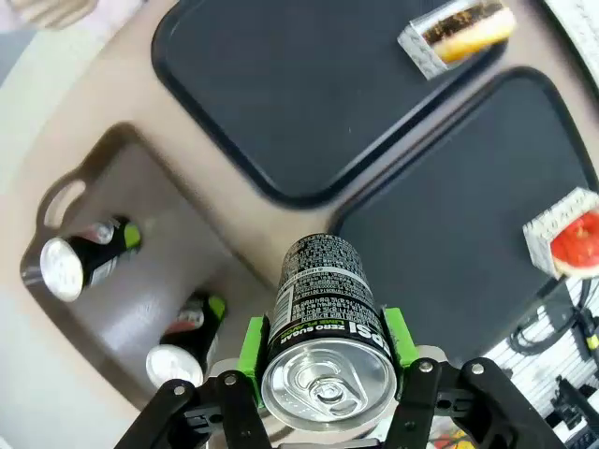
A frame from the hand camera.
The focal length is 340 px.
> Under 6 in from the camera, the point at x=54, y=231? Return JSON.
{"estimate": false}
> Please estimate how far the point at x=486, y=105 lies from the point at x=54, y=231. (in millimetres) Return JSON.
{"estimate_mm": 530}
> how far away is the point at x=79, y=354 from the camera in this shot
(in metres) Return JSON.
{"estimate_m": 0.405}
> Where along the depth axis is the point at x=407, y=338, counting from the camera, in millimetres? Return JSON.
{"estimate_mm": 120}
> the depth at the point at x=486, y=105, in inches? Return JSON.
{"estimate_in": 12.2}
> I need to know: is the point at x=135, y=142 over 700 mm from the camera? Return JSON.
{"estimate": false}
